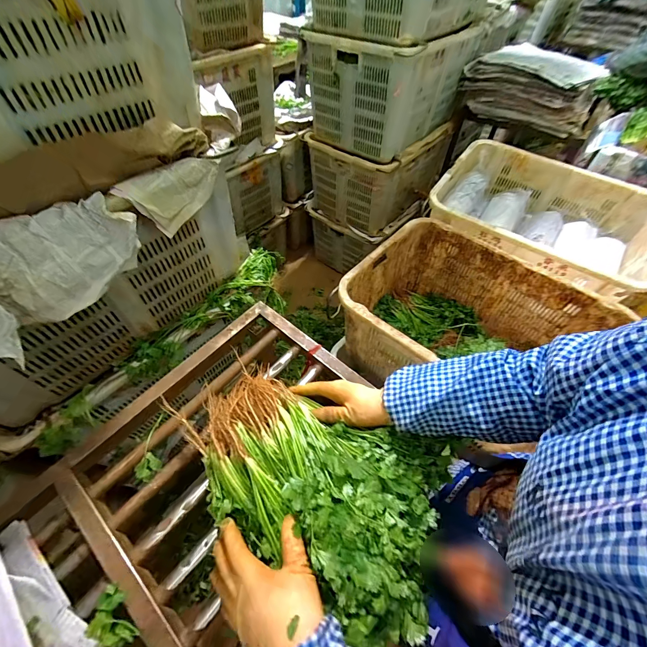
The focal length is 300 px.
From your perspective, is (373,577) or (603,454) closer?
(603,454)

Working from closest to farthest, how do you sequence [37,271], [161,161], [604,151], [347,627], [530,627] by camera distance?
[530,627] → [347,627] → [37,271] → [161,161] → [604,151]

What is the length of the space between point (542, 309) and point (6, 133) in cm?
119.4

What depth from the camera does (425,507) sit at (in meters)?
0.396

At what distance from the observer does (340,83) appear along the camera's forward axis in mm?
1077

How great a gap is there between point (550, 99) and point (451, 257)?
0.797 metres

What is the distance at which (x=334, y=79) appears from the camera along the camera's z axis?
1078mm

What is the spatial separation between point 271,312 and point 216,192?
0.271 m

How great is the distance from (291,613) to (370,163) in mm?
1288

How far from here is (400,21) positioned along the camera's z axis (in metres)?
0.880

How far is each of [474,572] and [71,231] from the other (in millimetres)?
693

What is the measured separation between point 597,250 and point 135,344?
1549 mm

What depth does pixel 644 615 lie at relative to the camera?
5.92 inches

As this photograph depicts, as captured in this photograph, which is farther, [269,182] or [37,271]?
[269,182]

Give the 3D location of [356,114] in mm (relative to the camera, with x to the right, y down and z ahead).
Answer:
(121, -777, 1133)

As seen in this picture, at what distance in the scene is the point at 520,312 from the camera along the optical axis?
3.176 feet

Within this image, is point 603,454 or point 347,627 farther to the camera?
point 347,627

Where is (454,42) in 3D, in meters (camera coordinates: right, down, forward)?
(0.451, -0.964, 1.046)

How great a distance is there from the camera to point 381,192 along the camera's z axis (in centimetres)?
130.6

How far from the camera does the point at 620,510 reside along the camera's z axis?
17.3 centimetres

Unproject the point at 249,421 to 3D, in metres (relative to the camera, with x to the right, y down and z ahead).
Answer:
(-0.111, 0.148, 0.459)

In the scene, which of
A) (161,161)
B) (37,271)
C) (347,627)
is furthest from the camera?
(161,161)

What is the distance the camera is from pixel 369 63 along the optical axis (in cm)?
97.5
